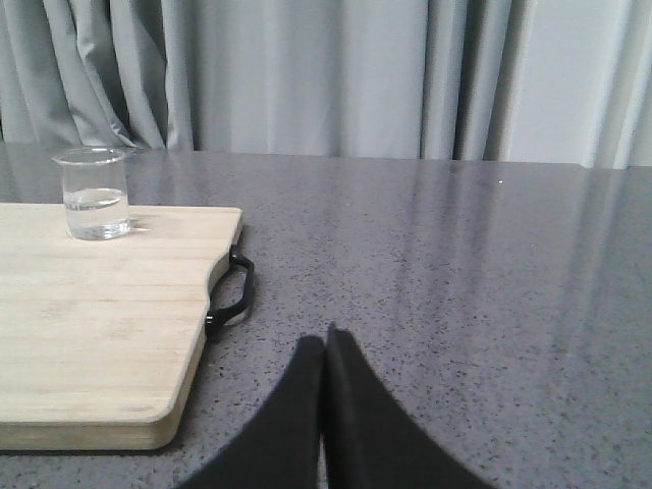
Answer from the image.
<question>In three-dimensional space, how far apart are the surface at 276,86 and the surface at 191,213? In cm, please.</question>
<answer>34.7 cm</answer>
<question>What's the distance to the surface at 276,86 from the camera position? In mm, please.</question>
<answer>727 mm</answer>
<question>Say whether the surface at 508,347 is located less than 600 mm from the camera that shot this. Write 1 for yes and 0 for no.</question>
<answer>1</answer>
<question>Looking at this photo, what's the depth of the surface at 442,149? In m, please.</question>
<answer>0.762 m</answer>
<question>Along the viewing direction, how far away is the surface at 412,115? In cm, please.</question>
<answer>74.0 cm</answer>
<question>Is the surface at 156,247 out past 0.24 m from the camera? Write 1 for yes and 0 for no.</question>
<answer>1</answer>
